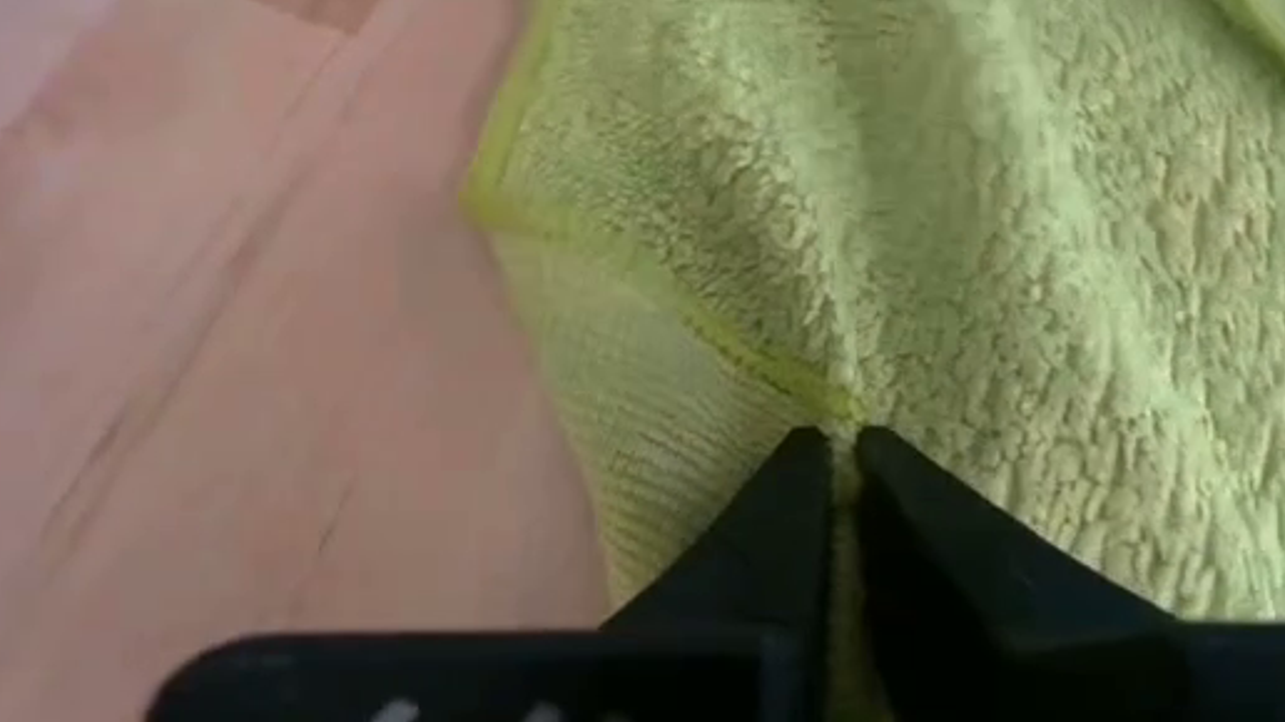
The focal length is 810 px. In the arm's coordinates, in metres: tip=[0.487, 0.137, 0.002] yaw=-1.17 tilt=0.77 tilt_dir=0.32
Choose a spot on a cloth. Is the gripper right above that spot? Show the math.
Cloth: at (818, 412)
Where the gripper would land: (838, 462)
Gap right in the picture ≈ -0.003 m
Gap up in the picture ≈ 0.007 m
Picture right, in the arm's axes = (cos(yaw), sin(yaw)) = (cos(-1.17), sin(-1.17)) = (0.390, -0.921)
Picture up, in the arm's axes = (-sin(yaw), cos(yaw)) = (0.921, 0.390)
Move = gap right × picture right + gap up × picture up = -0.003 × (0.390, -0.921) + 0.007 × (0.921, 0.390) = (0.005, 0.005) m
Goal = tip + move = (0.487, 0.137) + (0.005, 0.005) = (0.492, 0.142) m
Distance to move = √(0.005² + 0.005²) = 0.007 m
Lined up (within 0.02 m)? 0.007 < 0.02, so yes
